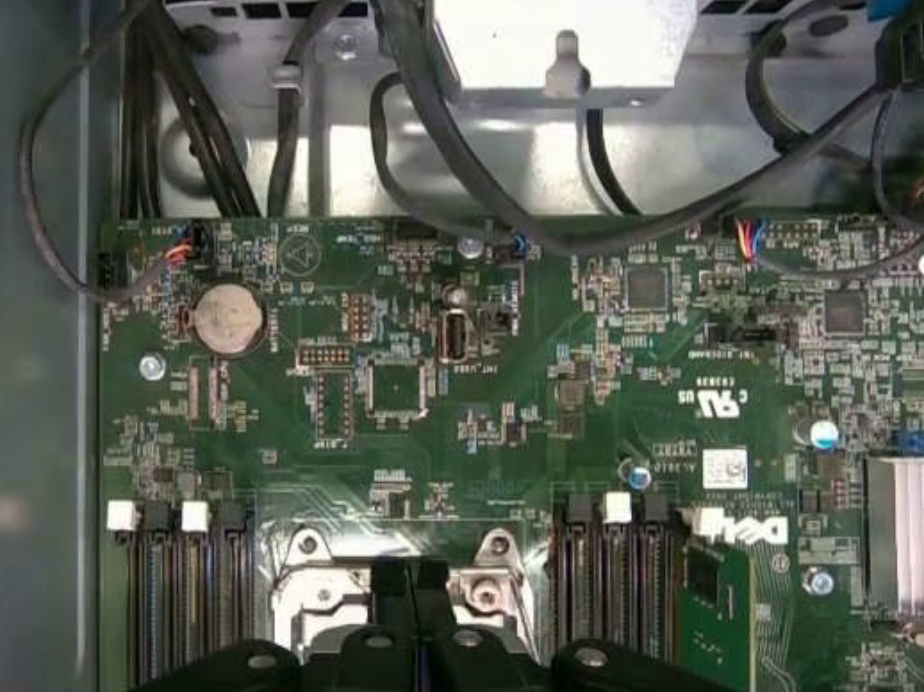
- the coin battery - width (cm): 2.0
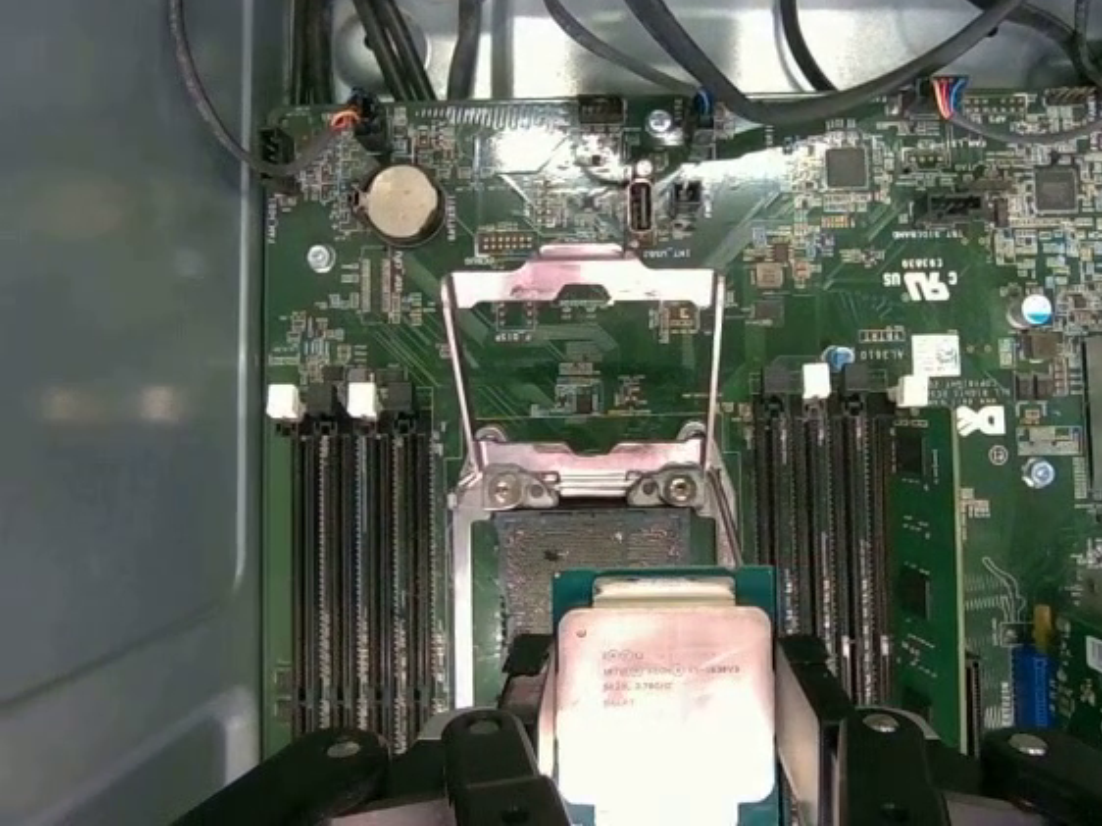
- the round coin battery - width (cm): 2.4
